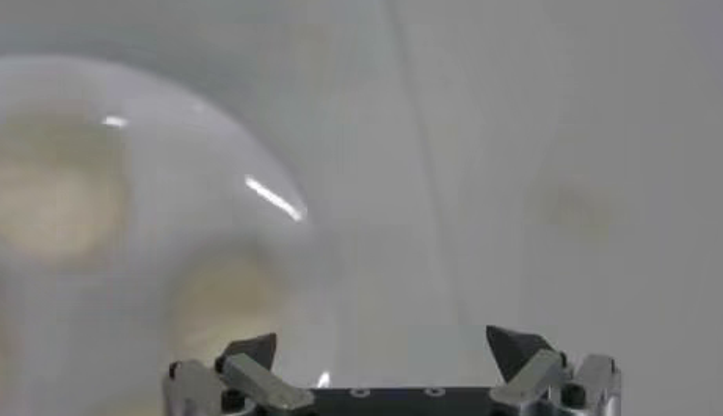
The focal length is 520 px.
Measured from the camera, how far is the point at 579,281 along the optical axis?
44.8 cm

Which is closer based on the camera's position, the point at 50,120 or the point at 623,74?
the point at 50,120

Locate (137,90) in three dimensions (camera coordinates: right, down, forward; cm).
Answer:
(-14.6, -7.6, 33.7)

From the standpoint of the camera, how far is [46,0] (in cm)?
33.3

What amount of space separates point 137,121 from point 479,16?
33.9 cm

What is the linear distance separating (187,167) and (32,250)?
109 millimetres

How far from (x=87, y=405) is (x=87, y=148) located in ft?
0.500

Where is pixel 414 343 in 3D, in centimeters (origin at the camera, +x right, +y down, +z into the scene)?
(4.9, 12.5, 47.5)

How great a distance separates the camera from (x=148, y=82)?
34.2 cm

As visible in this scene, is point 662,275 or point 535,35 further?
point 535,35

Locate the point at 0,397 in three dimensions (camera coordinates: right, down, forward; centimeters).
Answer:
(-18.8, 9.9, 26.3)

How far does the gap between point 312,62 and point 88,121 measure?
0.706 feet

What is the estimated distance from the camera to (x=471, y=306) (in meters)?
0.535

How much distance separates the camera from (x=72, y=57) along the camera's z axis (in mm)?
310

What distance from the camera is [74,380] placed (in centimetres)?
28.8

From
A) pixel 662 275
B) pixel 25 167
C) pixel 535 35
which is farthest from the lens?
pixel 535 35

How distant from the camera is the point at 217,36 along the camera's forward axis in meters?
0.413

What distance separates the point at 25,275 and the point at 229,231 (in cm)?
12.8

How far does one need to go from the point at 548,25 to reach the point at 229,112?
287mm

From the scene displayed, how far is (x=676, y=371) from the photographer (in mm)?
397

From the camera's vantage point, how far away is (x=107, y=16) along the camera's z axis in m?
0.357

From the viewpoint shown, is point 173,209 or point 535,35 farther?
point 535,35

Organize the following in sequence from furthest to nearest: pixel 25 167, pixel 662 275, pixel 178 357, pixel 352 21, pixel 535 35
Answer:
pixel 352 21 → pixel 535 35 → pixel 662 275 → pixel 178 357 → pixel 25 167
